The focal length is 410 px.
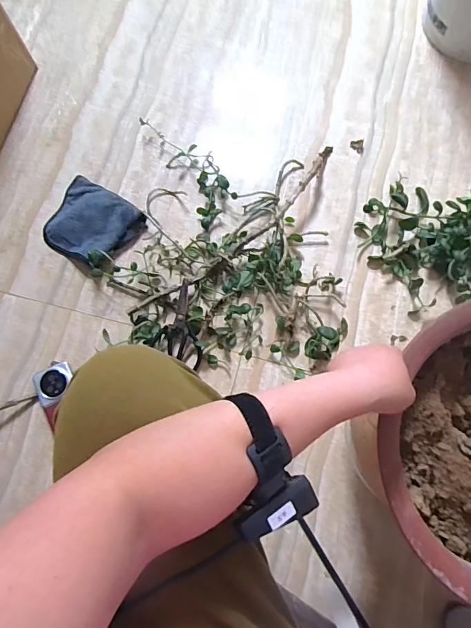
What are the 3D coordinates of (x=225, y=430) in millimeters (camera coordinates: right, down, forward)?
(-8, 92, 317)

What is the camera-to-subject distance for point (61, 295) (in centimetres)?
93.9

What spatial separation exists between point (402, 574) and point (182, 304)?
67.6 cm

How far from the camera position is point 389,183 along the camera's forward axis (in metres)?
0.960

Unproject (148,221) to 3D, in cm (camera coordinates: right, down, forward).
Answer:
(-20.2, -21.6, 94.2)

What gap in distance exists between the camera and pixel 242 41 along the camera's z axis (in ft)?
3.600

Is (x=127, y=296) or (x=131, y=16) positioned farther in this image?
(x=131, y=16)

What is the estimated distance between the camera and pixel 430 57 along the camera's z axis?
41.21 inches

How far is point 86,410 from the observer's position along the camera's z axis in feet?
1.123

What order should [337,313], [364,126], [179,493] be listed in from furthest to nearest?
[364,126], [337,313], [179,493]

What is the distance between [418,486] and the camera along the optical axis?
0.509 metres

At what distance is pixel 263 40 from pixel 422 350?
3.323ft

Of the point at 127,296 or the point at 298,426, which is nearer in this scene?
the point at 298,426

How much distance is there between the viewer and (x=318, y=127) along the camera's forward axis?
1.005 meters

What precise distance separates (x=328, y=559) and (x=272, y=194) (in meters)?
0.772

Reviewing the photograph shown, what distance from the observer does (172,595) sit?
34.5 cm

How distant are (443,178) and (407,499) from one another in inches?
30.92

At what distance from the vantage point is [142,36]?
3.624ft

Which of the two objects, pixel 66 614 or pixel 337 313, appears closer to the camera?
pixel 66 614

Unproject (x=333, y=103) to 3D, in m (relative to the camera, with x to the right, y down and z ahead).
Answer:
(0.246, -0.531, 1.019)

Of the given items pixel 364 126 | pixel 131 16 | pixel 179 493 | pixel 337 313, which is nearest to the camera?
pixel 179 493

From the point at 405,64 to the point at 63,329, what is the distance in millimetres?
1080

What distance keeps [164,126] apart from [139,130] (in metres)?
0.061
